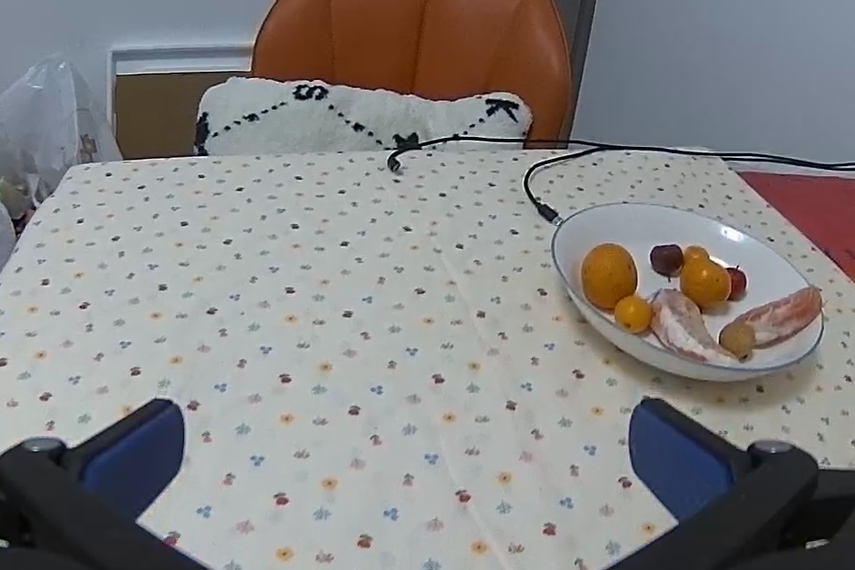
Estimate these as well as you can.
<question>How wide is the orange at <606, 274>, for grasping purposes?</question>
<answer>About 4.0cm</answer>
<question>Give me the depth of the orange at <606, 274>.</question>
<answer>About 43.4cm</answer>
<question>Please give distance of the orange at <606, 274> from the white plate at <636, 225>.</question>
<answer>About 10.4cm</answer>
